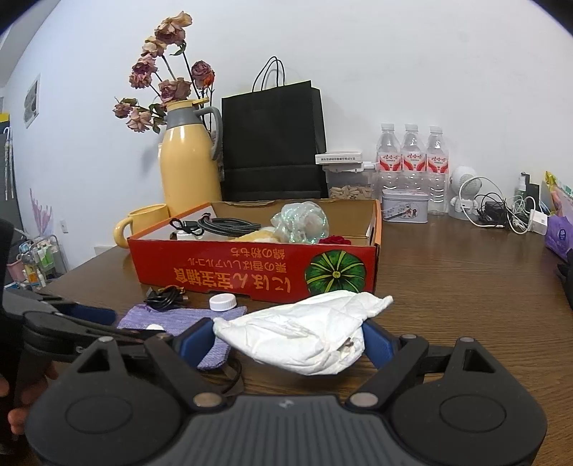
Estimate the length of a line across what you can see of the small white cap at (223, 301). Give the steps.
Physical size ≈ 2.9 cm
Edges: (209, 304), (236, 299)
Size in pixels = sqrt((236 - 209)^2 + (304 - 299)^2) = 27 px
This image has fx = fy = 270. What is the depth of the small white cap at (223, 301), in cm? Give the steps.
Depth = focal length * physical size / size in pixels = 270 * 2.9 / 27 = 29.0 cm
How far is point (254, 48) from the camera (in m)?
0.598
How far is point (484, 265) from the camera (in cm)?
32.3
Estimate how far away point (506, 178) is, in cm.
51.9
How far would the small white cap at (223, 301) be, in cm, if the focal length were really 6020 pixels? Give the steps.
Depth = focal length * physical size / size in pixels = 6020 * 2.9 / 27 = 646.6 cm
